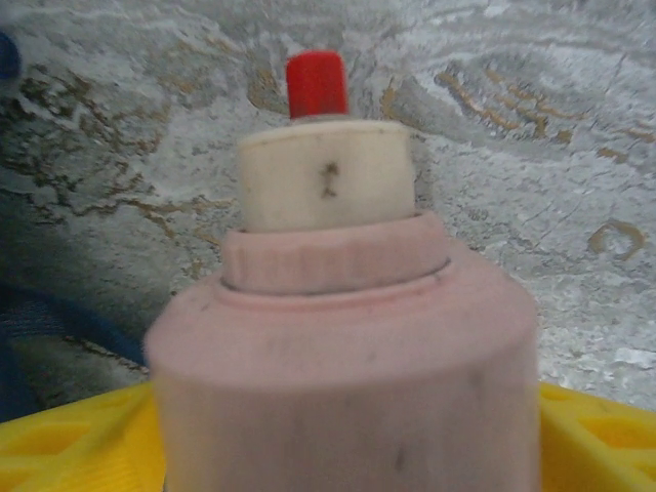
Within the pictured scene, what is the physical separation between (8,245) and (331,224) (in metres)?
0.14

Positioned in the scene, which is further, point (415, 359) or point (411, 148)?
point (411, 148)

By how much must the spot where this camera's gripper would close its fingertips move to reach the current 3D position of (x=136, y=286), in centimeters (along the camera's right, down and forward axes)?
(-6.6, -2.2, 4.1)

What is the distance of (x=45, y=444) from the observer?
0.07 m

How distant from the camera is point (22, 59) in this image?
12.5 centimetres

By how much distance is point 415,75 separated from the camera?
0.11 meters

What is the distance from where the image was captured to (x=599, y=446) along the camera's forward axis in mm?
61

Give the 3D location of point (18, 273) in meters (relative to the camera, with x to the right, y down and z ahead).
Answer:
(-0.108, 0.009, 0.138)

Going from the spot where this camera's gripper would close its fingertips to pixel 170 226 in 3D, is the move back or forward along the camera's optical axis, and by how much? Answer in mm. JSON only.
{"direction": "forward", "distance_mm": 36}

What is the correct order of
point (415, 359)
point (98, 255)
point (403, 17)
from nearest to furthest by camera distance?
1. point (415, 359)
2. point (403, 17)
3. point (98, 255)

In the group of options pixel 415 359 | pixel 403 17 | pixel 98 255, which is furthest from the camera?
pixel 98 255

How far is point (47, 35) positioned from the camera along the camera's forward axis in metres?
0.12

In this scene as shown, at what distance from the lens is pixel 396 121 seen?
0.12 meters

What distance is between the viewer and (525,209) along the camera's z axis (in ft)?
0.38

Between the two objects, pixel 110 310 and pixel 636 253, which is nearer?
pixel 636 253

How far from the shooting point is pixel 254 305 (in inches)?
2.06

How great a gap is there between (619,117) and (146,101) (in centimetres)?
13.8

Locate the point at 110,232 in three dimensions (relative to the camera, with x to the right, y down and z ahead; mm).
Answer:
(-73, -5, 132)

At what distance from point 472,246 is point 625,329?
0.05 meters

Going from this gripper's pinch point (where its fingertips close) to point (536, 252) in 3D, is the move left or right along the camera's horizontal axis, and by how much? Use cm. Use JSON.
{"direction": "right", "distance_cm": 6.0}

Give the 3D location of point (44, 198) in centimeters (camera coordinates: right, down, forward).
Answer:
(-9.5, -1.6, 13.2)

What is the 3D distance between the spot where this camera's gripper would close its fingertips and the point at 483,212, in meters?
0.07

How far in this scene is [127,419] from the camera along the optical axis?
0.07 meters

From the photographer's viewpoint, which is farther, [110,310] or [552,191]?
[110,310]

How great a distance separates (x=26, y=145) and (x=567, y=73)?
0.17m

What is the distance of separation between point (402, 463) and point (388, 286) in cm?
2.0

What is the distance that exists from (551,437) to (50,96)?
0.530 feet
